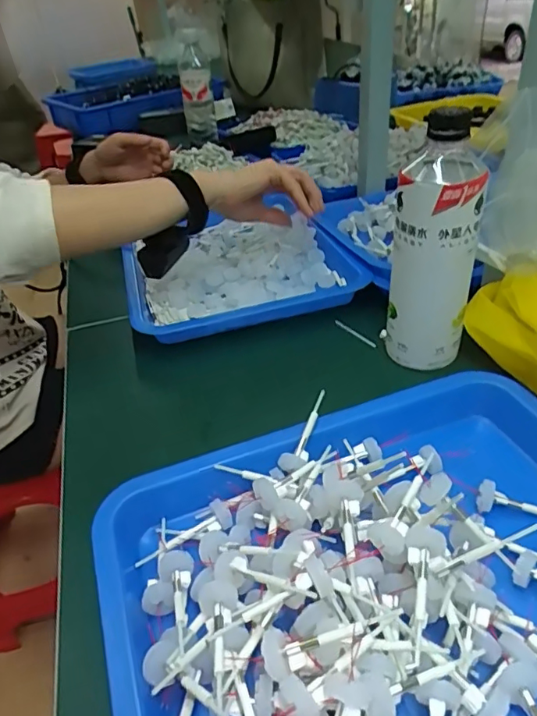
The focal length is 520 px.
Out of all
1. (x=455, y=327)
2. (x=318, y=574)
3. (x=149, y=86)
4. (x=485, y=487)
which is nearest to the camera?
(x=318, y=574)

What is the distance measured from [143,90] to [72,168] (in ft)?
2.521

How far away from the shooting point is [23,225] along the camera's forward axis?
0.468 metres

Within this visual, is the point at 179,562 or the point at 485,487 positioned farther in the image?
the point at 485,487

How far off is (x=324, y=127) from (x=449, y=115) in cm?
79.8

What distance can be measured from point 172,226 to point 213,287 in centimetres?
9.4

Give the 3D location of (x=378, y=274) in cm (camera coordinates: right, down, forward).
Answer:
(12.1, -9.2, 57.0)

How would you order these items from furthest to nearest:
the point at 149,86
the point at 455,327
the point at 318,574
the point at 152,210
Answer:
1. the point at 149,86
2. the point at 152,210
3. the point at 455,327
4. the point at 318,574

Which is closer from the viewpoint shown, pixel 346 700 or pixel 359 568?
pixel 346 700

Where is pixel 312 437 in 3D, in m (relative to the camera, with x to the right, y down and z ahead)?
(0.033, 0.059, 0.387)

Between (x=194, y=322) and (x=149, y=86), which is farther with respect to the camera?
(x=149, y=86)

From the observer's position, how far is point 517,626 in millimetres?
278

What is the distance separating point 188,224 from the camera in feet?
1.823

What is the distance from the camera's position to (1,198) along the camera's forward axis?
0.427 metres

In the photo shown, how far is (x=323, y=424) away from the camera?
0.393 metres

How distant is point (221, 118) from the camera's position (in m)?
1.218

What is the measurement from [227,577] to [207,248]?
0.491m

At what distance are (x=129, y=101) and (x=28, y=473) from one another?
95.3cm

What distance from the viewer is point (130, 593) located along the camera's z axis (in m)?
0.320

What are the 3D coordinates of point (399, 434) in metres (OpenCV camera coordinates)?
(0.102, 0.059, 0.405)

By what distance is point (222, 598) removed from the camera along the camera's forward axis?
0.285m

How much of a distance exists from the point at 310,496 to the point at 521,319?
23.2 cm

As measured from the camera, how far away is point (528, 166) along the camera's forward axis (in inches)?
15.97
